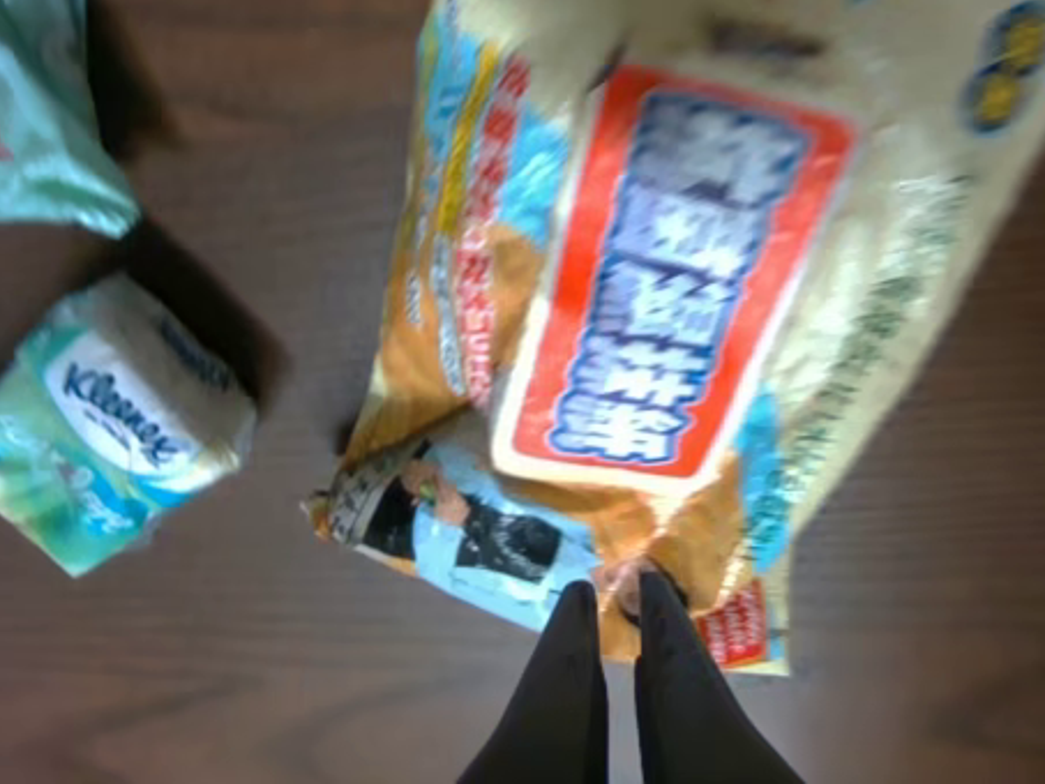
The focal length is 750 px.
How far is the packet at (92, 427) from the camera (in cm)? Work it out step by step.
Actual size ≈ 5.0 cm
Edge pixels: (15, 357), (178, 504)
Size in pixels = √((178 − 15)² + (504 − 357)²) = 219 px
Depth = focal length × actual size / size in pixels = 750 × 5.0 / 219 = 17.1 cm
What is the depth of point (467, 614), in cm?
24.0
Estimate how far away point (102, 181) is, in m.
0.159
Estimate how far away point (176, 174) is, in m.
0.181
